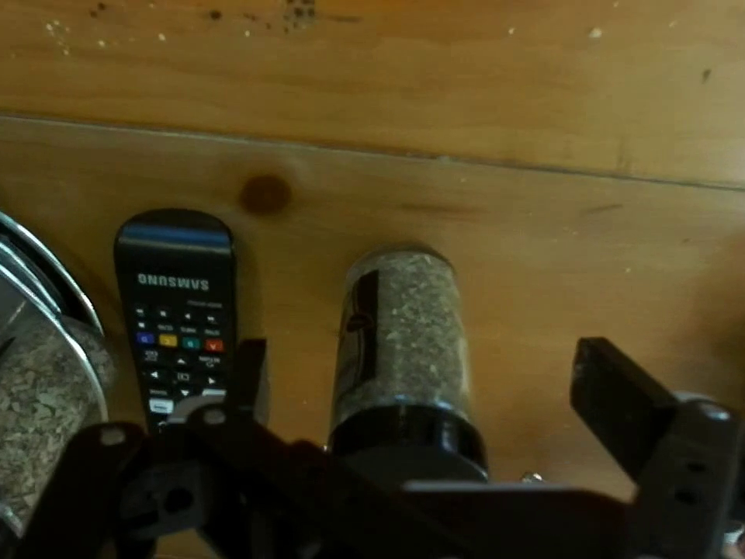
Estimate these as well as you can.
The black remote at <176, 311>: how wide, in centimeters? The black remote at <176, 311>: about 4.4 centimeters.
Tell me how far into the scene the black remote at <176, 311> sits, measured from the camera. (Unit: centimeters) It's about 20.9 centimeters away.
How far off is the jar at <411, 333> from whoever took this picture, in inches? 6.6 inches.
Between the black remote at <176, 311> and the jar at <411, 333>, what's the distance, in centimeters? roughly 9.0 centimeters
